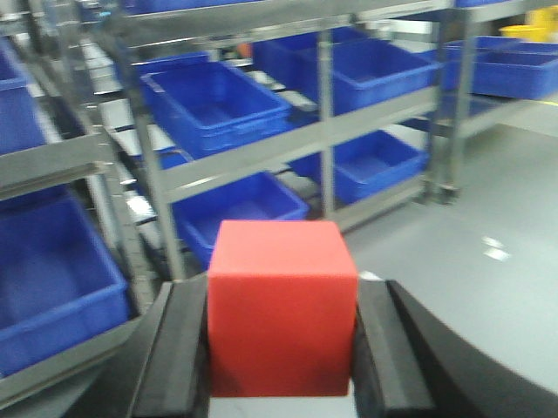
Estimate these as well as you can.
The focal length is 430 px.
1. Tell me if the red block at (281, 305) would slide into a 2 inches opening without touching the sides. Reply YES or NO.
YES
